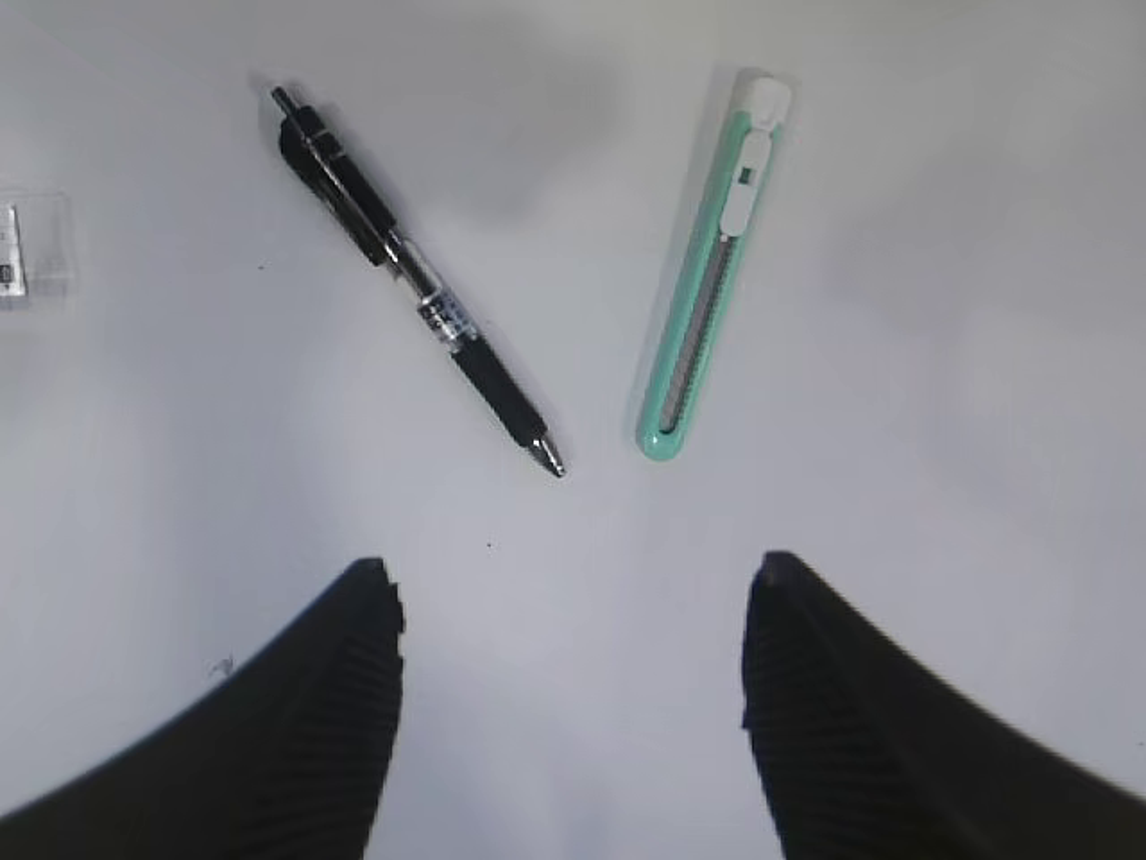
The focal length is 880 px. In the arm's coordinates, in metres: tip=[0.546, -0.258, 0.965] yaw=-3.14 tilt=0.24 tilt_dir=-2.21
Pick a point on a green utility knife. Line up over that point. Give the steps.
Green utility knife: pixel (761, 99)
Where the gripper would land: (483, 358)
Error right in the picture ≈ 0.090 m
Error up in the picture ≈ 0.080 m
Picture right, in the arm's axes = (cos(yaw), sin(yaw)) = (cos(-3.14), sin(-3.14)) = (-1.000, -0.002)
Picture up, in the arm's axes = (-sin(yaw), cos(yaw)) = (0.002, -1.000)
Move = error right * picture right + error up * picture up = 0.090 * (-1.000, -0.002) + 0.080 * (0.002, -1.000) = (-0.090, -0.080) m
Target = tip + move = (0.546, -0.258) + (-0.090, -0.080) = (0.456, -0.338) m
Length of the move = sqrt((-0.090)^2 + (-0.080)^2) = 0.120 m
Lined up before the move (within 0.02 m)? 0.120 >= 0.02, so no
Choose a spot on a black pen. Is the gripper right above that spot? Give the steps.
Black pen: pixel (312, 151)
Where the gripper would land: (483, 358)
Error right in the picture ≈ -0.048 m
Error up in the picture ≈ 0.063 m
Picture right, in the arm's axes = (cos(yaw), sin(yaw)) = (cos(-3.14), sin(-3.14)) = (-1.000, -0.002)
Picture up, in the arm's axes = (-sin(yaw), cos(yaw)) = (0.002, -1.000)
Move = error right * picture right + error up * picture up = -0.048 * (-1.000, -0.002) + 0.063 * (0.002, -1.000) = (0.048, -0.063) m
Target = tip + move = (0.546, -0.258) + (0.048, -0.063) = (0.594, -0.321) m
Length of the move = sqrt(0.048^2 + (-0.063)^2) = 0.079 m
Lined up (within 0.02 m)? 0.079 >= 0.02, so no
